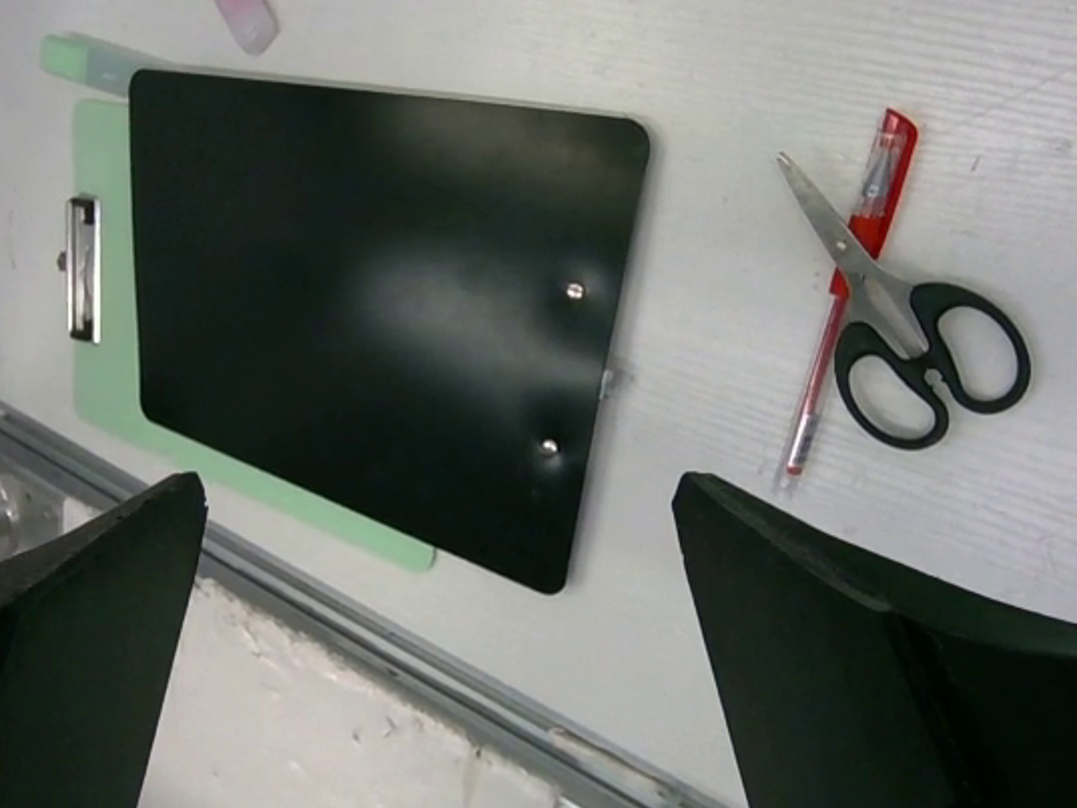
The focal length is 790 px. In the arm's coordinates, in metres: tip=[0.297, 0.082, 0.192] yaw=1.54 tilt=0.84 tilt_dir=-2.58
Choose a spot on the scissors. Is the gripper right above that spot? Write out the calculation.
Scissors: at (893, 315)
Where the gripper would land: (709, 351)
Offset right in the image ≈ 0.064 m
Offset up in the image ≈ 0.019 m
Image right, in the arm's axes = (cos(yaw), sin(yaw)) = (cos(1.54), sin(1.54)) = (0.031, 1.000)
Image up, in the arm's axes = (-sin(yaw), cos(yaw)) = (-1.000, 0.031)
Move = offset right × image right + offset up × image up = 0.064 × (0.031, 1.000) + 0.019 × (-1.000, 0.031) = (-0.017, 0.065) m
Target = tip + move = (0.297, 0.082) + (-0.017, 0.065) = (0.280, 0.147) m
Length of the move = √((-0.017)² + 0.065²) = 0.067 m
Lined up (within 0.02 m)? 0.067 ≥ 0.02, so no
